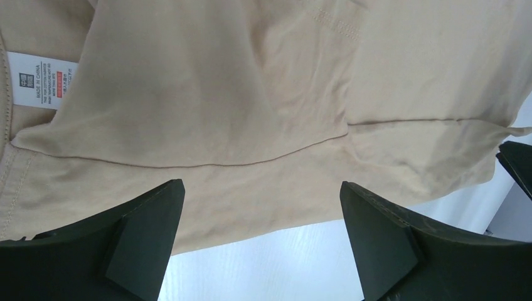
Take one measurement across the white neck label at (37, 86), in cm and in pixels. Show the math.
Physical span ≈ 2.5 cm
Opposite edges: (35, 106), (42, 57)
Span in the image = √((42 − 35)² + (106 − 57)²) = 49 px
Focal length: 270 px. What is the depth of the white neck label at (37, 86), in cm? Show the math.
Distance = focal length × physical span ÷ span in the image = 270 × 2.5 ÷ 49 = 13.8 cm
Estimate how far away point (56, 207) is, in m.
0.158
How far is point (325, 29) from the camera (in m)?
0.195
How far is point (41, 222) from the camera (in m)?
0.158
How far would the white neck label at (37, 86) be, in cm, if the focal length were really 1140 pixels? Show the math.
Distance = focal length × physical span ÷ span in the image = 1140 × 2.5 ÷ 49 = 58.2 cm
